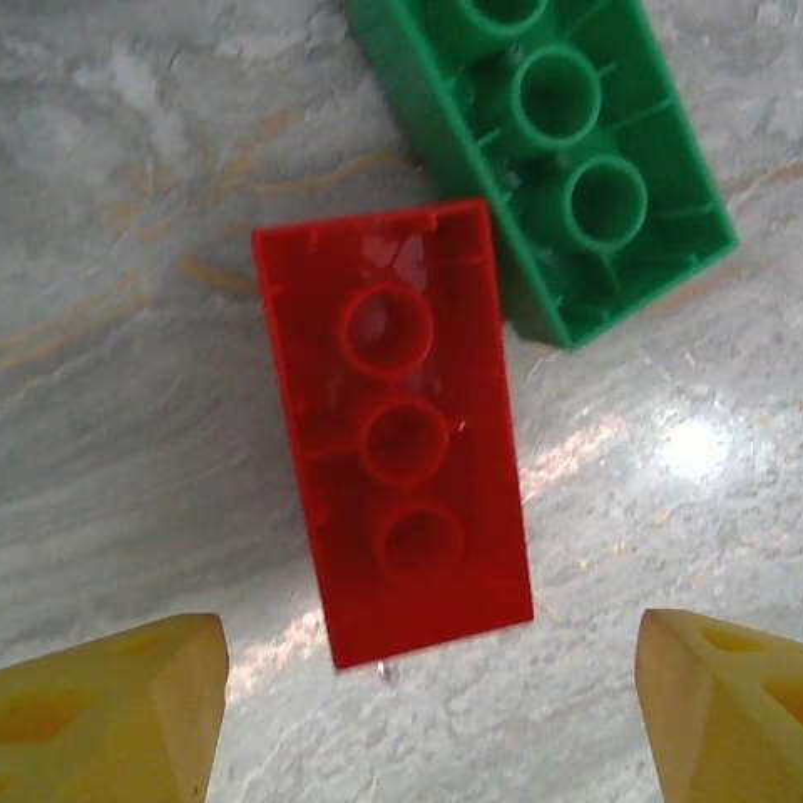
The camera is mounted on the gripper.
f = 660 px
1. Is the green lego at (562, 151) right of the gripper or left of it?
right
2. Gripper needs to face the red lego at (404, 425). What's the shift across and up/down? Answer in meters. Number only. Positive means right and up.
(-0.004, 0.027)
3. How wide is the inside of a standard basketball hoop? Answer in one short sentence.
A standard basketball hoop is about 46 centimetres (18 inches) across on the inside.
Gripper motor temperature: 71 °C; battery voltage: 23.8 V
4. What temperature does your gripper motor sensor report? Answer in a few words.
71 °C
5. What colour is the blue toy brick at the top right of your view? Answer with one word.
Green
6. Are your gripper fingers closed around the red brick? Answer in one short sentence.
No, the fingers are apart and not touching the red brick.
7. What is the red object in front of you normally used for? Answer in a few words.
Building toy structures
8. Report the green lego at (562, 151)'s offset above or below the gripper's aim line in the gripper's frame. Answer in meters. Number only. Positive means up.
0.064
